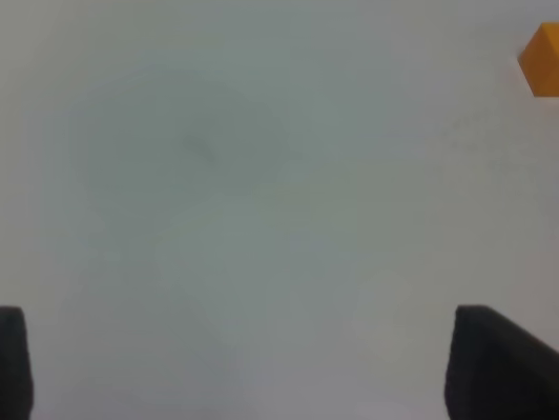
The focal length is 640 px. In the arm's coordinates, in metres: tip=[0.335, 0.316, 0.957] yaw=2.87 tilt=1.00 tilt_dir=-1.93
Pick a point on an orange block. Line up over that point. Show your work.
Orange block: pixel (541, 58)
Spot straight below the gripper: below the image
Error right in the image: about 0.262 m
Error up in the image: about 0.289 m
Image right, in the arm's axes = (cos(yaw), sin(yaw)) = (cos(2.87), sin(2.87)) = (-0.963, 0.268)
Image up, in the arm's axes = (-sin(yaw), cos(yaw)) = (-0.268, -0.963)
Move = error right * image right + error up * image up = 0.262 * (-0.963, 0.268) + 0.289 * (-0.268, -0.963) = (-0.330, -0.208) m
Goal = tip + move = (0.335, 0.316) + (-0.330, -0.208) = (0.005, 0.108) m
Distance to move = sqrt((-0.330)^2 + (-0.208)^2) = 0.390 m
Lined up already (within 0.02 m)? 0.390 >= 0.02, so no
